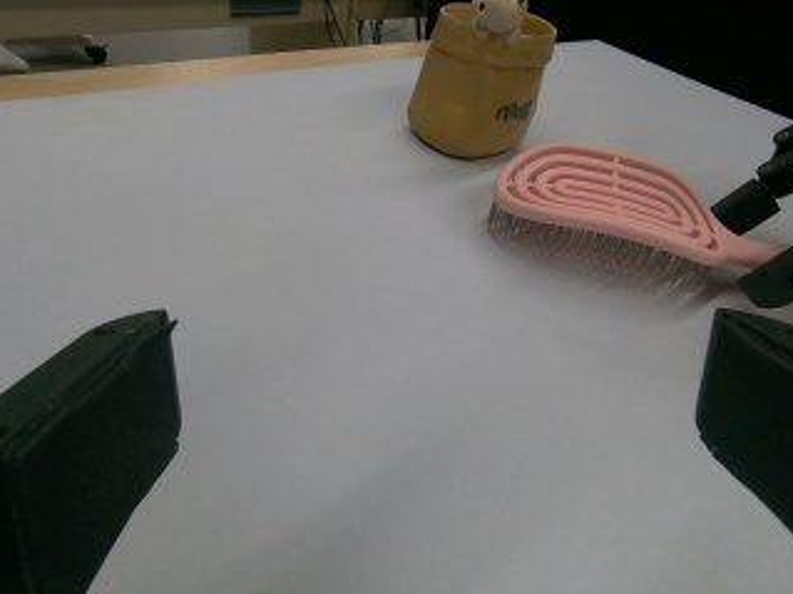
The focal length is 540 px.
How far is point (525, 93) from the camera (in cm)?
33.5
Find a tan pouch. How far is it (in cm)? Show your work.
Pixel: (473, 103)
Edges: (423, 62), (536, 100)
Apparent span = sqrt((536 - 423)^2 + (100 - 62)^2) = 119 px
Real span: about 7.5 cm
Distance from the camera = focal length * real span / apparent span = 540 * 7.5 / 119 = 34.0 cm
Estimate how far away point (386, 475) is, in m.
0.171
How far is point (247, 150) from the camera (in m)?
0.320
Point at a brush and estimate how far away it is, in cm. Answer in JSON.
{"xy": [595, 205], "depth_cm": 27.1}
